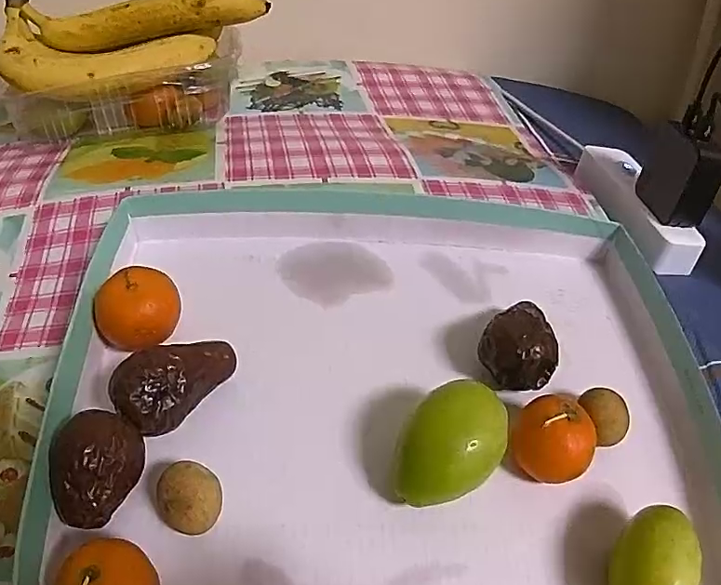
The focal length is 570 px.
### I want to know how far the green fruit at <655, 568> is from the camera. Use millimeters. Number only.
168

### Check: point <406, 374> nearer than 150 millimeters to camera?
No.

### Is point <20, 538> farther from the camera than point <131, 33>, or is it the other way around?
point <131, 33>

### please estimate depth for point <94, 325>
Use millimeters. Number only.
240

